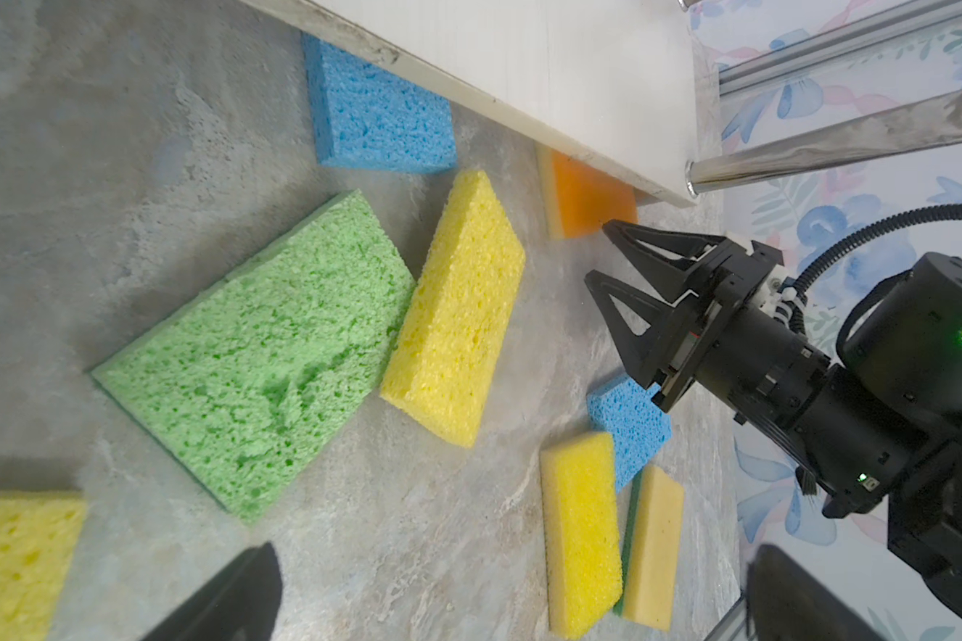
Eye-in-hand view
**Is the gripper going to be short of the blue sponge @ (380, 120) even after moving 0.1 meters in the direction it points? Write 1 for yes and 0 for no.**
1

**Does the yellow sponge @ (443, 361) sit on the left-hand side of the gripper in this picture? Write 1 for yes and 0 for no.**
1

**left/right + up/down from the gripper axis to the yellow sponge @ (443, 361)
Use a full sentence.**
The alignment correction needed for the yellow sponge @ (443, 361) in the gripper's frame is 1.2 inches left and 1.7 inches down.

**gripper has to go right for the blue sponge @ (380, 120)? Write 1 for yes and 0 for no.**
0

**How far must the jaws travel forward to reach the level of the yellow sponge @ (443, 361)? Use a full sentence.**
Along where the gripper points, the separation between its tips and the yellow sponge @ (443, 361) is 5.3 inches.

